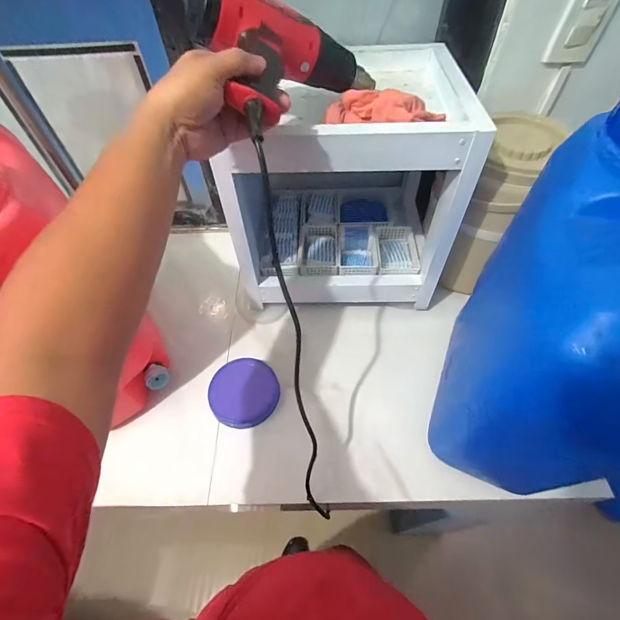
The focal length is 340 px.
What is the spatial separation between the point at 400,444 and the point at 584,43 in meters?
0.698

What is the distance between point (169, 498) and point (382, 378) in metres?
0.384

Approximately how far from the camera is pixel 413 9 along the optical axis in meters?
0.572

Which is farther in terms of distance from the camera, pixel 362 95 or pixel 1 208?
pixel 362 95

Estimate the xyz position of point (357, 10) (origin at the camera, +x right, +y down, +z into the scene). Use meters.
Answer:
(0.081, -0.508, 0.585)

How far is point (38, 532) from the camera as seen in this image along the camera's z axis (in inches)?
7.02

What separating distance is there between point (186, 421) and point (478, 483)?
0.462 metres

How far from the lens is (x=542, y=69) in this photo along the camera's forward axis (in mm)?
576

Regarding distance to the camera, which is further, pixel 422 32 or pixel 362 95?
pixel 422 32

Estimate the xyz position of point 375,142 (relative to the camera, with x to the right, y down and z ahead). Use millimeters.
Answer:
(83, -214, 440)

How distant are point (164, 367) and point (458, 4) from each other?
2.496 ft

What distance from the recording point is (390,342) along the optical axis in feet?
2.173

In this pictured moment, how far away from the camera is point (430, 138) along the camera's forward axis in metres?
0.427

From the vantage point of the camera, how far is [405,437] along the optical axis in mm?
560

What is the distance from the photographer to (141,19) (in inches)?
25.33

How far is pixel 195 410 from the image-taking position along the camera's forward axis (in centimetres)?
59.1

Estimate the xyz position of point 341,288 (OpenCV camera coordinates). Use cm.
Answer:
(5.7, -4.0, 63.2)

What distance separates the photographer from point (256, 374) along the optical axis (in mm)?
592

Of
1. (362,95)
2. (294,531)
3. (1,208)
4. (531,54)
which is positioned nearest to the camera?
(1,208)

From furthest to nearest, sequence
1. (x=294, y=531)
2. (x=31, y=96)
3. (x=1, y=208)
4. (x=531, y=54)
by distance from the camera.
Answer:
(x=294, y=531)
(x=31, y=96)
(x=531, y=54)
(x=1, y=208)

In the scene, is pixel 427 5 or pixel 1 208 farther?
pixel 427 5

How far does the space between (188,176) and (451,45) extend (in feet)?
1.828
